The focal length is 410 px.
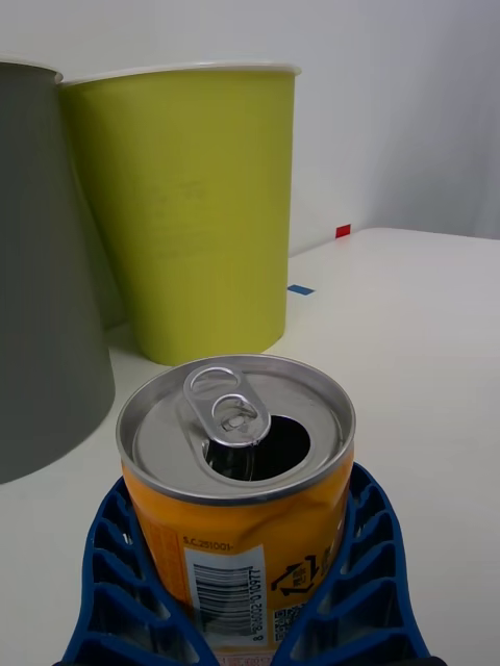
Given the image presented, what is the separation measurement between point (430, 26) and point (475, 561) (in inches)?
32.73

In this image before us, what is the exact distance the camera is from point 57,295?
25.2 centimetres

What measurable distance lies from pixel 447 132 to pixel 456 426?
0.76m

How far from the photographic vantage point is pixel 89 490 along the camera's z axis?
25.1 cm

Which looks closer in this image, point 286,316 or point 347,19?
point 286,316

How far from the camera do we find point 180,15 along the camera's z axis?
42.6 centimetres

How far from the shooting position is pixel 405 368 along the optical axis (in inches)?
13.17

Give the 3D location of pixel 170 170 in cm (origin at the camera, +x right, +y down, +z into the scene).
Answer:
(-5.4, -11.4, 28.3)

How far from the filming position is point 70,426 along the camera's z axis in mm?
280

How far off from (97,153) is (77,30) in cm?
18.1

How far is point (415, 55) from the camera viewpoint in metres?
0.69

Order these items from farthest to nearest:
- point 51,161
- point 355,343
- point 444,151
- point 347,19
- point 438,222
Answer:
point 438,222
point 444,151
point 347,19
point 355,343
point 51,161

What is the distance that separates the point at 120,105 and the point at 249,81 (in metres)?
0.09

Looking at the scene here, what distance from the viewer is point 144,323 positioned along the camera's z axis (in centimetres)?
36.9

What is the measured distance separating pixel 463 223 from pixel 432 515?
90.3 centimetres

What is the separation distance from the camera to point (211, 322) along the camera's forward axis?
350 millimetres

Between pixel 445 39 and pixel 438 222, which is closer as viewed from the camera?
pixel 445 39

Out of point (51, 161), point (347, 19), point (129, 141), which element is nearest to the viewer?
point (51, 161)

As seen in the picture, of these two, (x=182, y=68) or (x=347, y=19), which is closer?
(x=182, y=68)

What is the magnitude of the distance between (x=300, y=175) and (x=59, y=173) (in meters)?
0.43

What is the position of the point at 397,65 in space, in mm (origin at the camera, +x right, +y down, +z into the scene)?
(244, -444, 665)

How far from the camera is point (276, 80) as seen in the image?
289mm

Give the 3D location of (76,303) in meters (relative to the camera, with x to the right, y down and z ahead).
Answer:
(-0.114, -0.021, 0.271)
